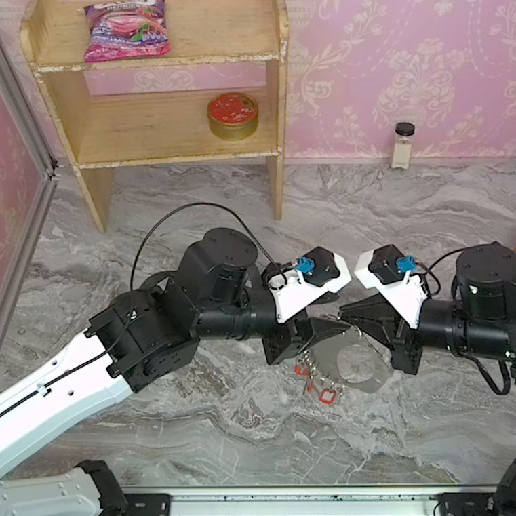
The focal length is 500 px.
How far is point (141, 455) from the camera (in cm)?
81.0
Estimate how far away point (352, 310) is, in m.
0.608
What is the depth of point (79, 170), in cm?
94.9
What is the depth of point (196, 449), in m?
0.816
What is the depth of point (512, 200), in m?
1.163
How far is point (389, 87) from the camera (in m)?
1.108
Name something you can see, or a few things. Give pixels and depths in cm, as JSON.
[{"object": "spice jar black lid", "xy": [403, 131], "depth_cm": 117.3}, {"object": "red gold round tin", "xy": [232, 117], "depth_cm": 96.5}, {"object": "wooden two-tier shelf", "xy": [102, 133], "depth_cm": 99.0}]
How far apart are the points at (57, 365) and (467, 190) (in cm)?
100.3
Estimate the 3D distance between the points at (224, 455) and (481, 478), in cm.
40.5
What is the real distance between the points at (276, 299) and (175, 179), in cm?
71.2
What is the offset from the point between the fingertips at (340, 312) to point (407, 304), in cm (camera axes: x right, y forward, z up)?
6.6, -6.2, 2.2
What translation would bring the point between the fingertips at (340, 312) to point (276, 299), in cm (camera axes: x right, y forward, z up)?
-8.0, -6.6, 2.8
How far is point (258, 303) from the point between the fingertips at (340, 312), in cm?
12.9
